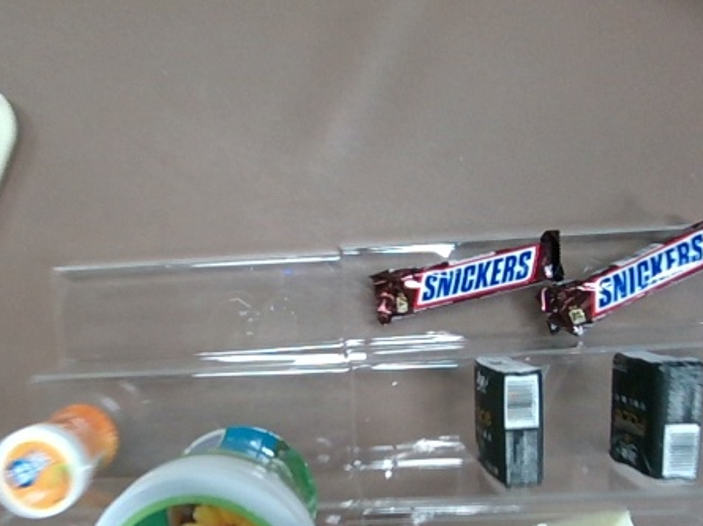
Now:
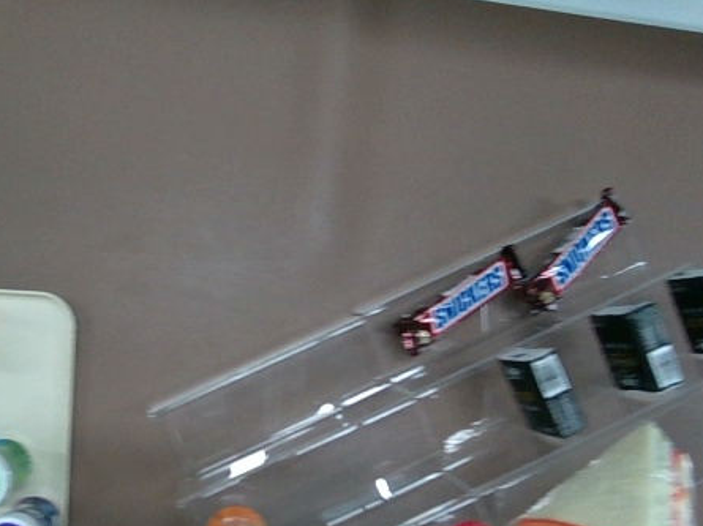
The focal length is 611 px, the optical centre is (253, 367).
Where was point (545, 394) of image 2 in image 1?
[508, 423]
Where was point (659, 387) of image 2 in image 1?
[663, 475]
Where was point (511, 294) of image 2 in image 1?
[534, 296]
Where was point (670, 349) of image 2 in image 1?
[696, 432]
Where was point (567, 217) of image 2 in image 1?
[651, 228]
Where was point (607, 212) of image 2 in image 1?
[702, 236]
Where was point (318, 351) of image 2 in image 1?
[278, 276]
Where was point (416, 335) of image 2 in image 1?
[394, 298]
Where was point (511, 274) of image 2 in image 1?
[541, 267]
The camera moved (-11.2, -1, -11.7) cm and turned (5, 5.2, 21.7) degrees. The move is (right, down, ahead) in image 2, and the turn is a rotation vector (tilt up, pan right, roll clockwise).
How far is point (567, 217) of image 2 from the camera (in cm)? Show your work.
Match in image 1: (651, 228)
Lens distortion: small
Without the rotation = (651, 228) rotated by (-5, -5.2, -21.7) degrees = (506, 170)
Disparity in x = 506 − 567 = -61 px
Pixels from centre = 506 − 253 = 253 px
Depth = (focal length × move right − pixels from centre × move ahead) ÷ disparity = (611 × (-11.2) − 253 × (-11.7)) ÷ (-61) = (-6843.2 − (-2960.1)) ÷ (-61) = -3883.1 ÷ (-61) = 63.7 cm
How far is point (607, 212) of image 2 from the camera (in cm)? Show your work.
Match in image 1: (702, 236)
Lens distortion: small
Without the rotation = (702, 236) rotated by (-5, -5.2, -21.7) degrees = (551, 161)
Disparity in x = 551 − 607 = -56 px
Pixels from centre = 551 − 253 = 298 px
Depth = (focal length × move right − pixels from centre × move ahead) ÷ disparity = (611 × (-11.2) − 298 × (-11.7)) ÷ (-56) = (-6843.2 − (-3486.6)) ÷ (-56) = -3356.6 ÷ (-56) = 59.9 cm
